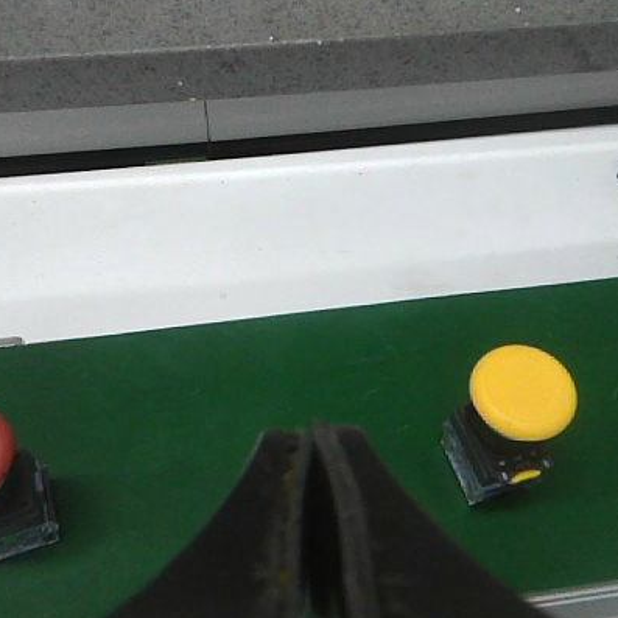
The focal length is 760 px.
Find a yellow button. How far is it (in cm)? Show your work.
Pixel: (525, 396)
Endpoints: (485, 354), (561, 430)
Span in the image = sqrt((561 - 485)^2 + (430 - 354)^2) = 107 px
Actual span ≈ 3.8 cm
Distance from the camera = focal length * actual span / span in the image = 760 * 3.8 / 107 = 27.0 cm
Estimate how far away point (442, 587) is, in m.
0.07
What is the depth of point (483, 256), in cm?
48.6
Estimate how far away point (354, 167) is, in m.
0.53
